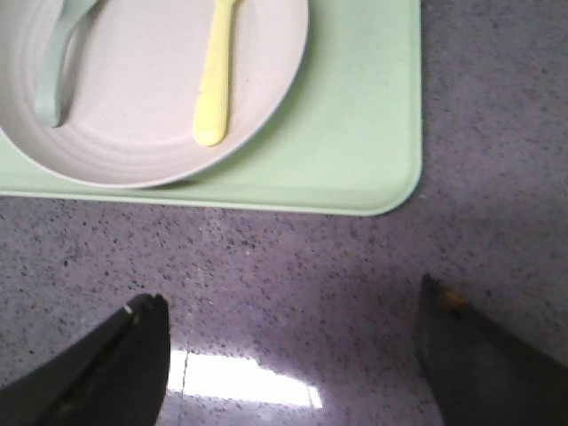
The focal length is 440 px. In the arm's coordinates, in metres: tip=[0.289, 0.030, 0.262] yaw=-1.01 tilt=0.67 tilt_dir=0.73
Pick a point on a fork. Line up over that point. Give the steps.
Fork: at (215, 80)
Where the gripper would land: (325, 330)
Error right in the picture ≈ -0.065 m
Error up in the picture ≈ 0.164 m
Picture right, in the arm's axes = (cos(yaw), sin(yaw)) = (cos(-1.01), sin(-1.01)) = (0.532, -0.847)
Picture up, in the arm's axes = (-sin(yaw), cos(yaw)) = (0.847, 0.532)
Move = error right × picture right + error up × picture up = -0.065 × (0.532, -0.847) + 0.164 × (0.847, 0.532) = (0.104, 0.142) m
New position = tip + move = (0.289, 0.030) + (0.104, 0.142) = (0.393, 0.172) m
Length of the move = √(0.104² + 0.142²) = 0.176 m
Already lined up (within 0.02 m)? 0.176 ≥ 0.02, so no
